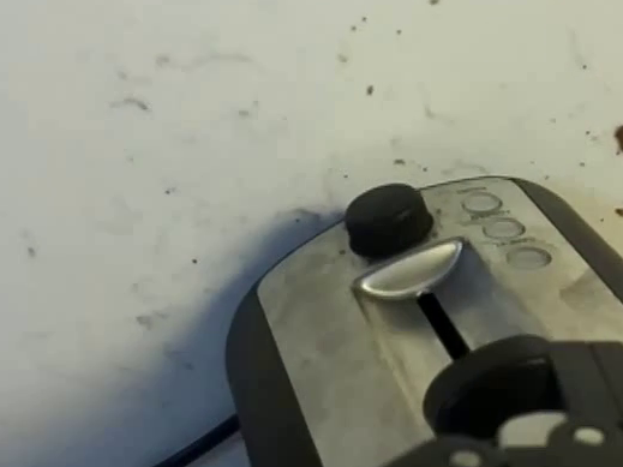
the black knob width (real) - 2.7 centimetres
